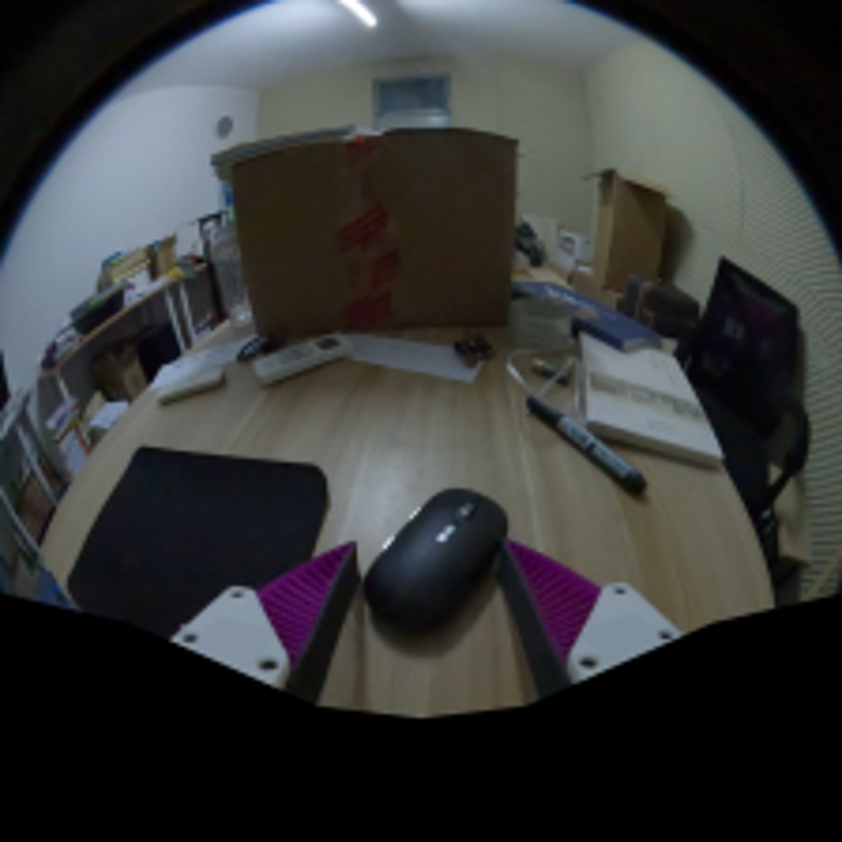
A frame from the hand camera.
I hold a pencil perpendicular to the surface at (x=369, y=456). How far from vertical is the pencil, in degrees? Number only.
0
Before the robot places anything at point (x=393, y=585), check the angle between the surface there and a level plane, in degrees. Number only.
23
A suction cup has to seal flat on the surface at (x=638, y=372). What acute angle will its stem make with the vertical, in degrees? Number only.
1
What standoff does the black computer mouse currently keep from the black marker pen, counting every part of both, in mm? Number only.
114
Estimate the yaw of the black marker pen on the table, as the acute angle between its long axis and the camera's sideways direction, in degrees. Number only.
60
